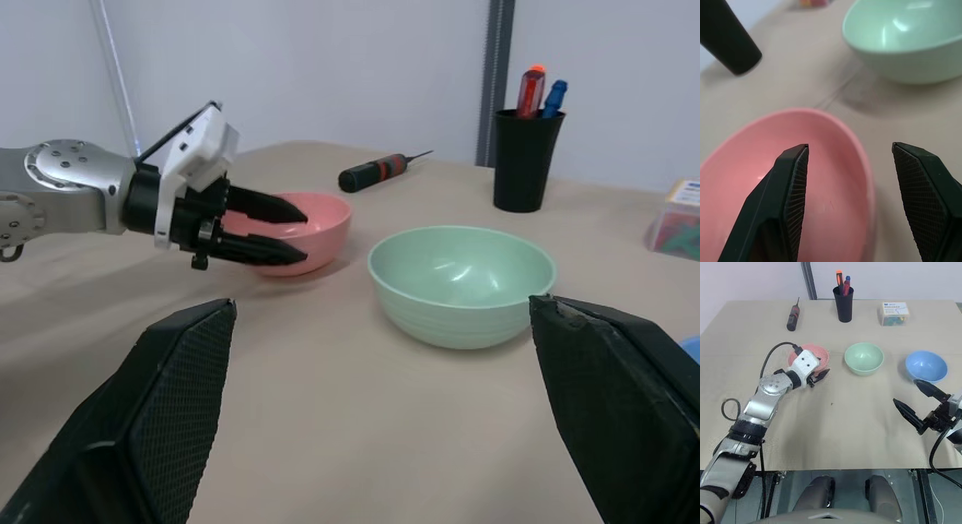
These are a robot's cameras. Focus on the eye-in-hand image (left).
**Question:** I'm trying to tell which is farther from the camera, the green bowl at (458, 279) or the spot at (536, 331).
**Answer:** The green bowl at (458, 279)

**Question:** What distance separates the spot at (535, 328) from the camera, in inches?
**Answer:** 3.9 inches

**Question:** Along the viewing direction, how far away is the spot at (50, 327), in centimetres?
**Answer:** 35.4 centimetres

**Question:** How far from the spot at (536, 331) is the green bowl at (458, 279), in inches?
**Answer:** 10.1 inches

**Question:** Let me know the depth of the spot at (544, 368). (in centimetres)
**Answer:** 9.3 centimetres

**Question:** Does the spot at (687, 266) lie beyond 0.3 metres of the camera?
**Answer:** Yes

